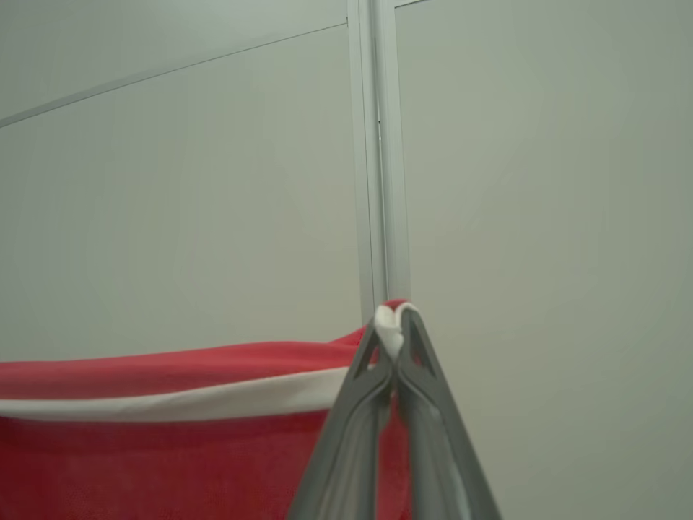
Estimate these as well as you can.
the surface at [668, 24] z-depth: 392mm
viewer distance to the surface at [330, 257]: 506mm
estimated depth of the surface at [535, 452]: 371mm
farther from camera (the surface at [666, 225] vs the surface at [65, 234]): the surface at [65, 234]
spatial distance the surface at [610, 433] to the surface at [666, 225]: 244mm
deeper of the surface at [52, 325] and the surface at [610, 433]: the surface at [52, 325]
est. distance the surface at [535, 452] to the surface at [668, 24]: 538mm
